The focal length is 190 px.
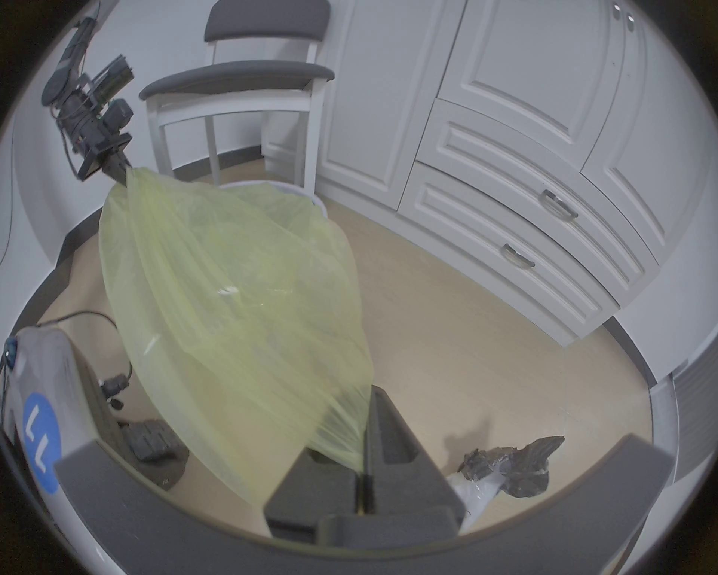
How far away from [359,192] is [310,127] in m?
0.357

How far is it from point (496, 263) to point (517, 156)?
1.004 feet

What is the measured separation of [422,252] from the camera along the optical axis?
644 millimetres

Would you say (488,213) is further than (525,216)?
Yes

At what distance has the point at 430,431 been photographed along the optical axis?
295 millimetres

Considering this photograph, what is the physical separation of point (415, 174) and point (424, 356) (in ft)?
1.634

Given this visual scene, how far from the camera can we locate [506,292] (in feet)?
1.781

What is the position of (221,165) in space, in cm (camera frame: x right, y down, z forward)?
(-76.9, -68.7, 82.6)

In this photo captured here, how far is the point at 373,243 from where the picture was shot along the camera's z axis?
62.0 centimetres

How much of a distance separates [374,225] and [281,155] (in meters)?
0.570

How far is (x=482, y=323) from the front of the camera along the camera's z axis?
0.487 meters

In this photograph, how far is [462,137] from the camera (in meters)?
0.377

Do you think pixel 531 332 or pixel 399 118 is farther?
pixel 531 332

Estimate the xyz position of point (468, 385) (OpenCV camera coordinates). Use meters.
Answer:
(0.241, 0.212, 0.365)

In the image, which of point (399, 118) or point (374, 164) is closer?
point (399, 118)

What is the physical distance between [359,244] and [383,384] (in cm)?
41.3

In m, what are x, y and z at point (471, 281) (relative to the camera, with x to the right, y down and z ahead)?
(0.381, -0.024, 0.598)

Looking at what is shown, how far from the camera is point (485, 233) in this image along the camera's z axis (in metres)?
0.488

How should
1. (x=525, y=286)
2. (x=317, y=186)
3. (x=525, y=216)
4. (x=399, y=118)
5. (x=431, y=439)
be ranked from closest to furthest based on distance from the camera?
1. (x=431, y=439)
2. (x=525, y=216)
3. (x=399, y=118)
4. (x=525, y=286)
5. (x=317, y=186)

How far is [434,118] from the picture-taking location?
384 mm

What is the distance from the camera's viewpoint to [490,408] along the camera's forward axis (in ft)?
1.091

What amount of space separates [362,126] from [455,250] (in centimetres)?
49.7

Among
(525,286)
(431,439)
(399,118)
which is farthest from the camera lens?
(525,286)
